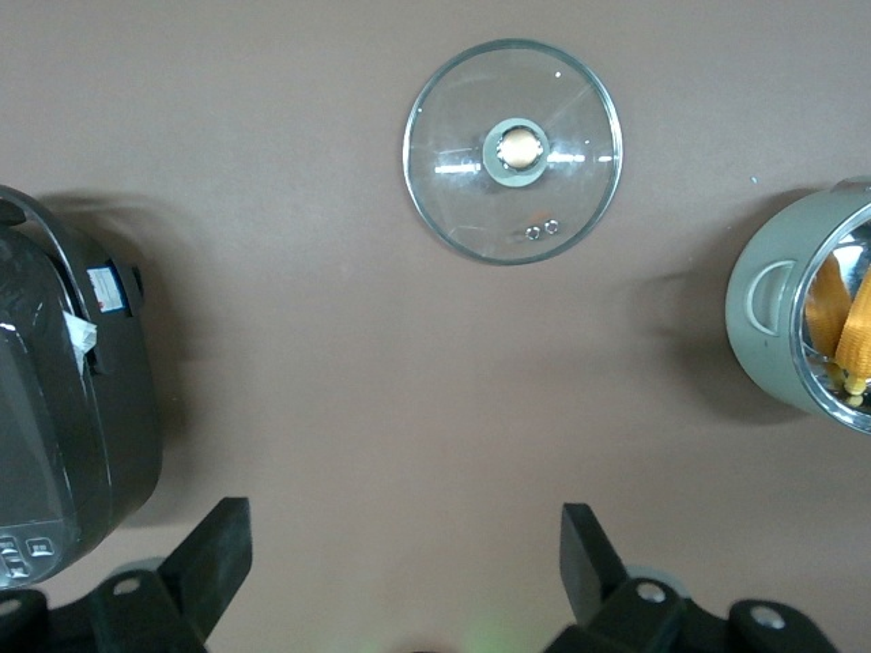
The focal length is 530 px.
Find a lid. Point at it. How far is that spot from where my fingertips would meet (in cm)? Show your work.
Where the fingertips would meet: pixel (406, 531), depth ≈ 16.4 cm
Lid: pixel (512, 153), depth ≈ 54.6 cm
Forward = object depth - fingertip depth = 54.6 - 16.4 = 38.2 cm
Right of the fingertips ≈ 8.6 cm
Down from the fingertips ≈ -24.8 cm
Straight-line distance = √(forward² + right² + down²) = √(38.2² + 8.6² + (-24.8)²) = 46.3 cm
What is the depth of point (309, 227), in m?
0.606
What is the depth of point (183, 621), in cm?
8.8
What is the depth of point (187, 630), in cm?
8.5
